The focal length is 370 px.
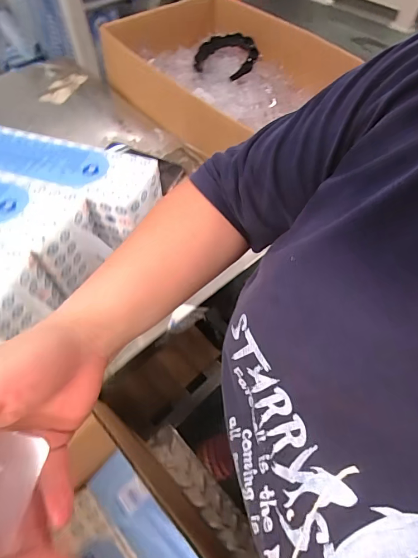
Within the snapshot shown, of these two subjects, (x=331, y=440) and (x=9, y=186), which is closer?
(x=331, y=440)

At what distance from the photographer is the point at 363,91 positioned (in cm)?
20.8

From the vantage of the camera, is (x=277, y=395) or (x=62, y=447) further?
(x=62, y=447)

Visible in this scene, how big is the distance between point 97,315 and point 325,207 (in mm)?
172

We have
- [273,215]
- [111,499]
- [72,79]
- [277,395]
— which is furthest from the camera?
[72,79]

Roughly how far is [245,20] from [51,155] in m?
0.737

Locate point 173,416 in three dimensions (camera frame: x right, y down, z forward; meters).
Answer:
(-0.094, 0.367, 1.073)

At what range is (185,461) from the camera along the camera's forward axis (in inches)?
29.35

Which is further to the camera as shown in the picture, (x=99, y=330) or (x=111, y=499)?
(x=111, y=499)

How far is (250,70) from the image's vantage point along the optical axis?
35.82 inches

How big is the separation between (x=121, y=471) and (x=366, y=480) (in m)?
0.500

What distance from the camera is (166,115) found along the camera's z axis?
0.785 metres

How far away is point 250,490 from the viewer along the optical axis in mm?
234

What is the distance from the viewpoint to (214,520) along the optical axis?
27.27 inches

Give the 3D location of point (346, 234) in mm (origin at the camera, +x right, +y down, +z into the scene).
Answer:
(74, -24, 189)

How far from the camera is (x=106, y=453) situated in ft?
2.005

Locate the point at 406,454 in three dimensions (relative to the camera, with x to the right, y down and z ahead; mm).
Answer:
(87, 76, 166)

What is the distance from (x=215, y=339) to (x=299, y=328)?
114.4 centimetres

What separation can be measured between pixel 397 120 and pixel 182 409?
1019mm

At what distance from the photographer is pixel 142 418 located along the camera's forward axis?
3.448ft

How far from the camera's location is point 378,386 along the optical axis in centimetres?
17.6

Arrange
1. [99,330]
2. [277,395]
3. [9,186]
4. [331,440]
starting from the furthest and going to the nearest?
1. [9,186]
2. [99,330]
3. [277,395]
4. [331,440]

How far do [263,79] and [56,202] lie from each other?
2.424 feet
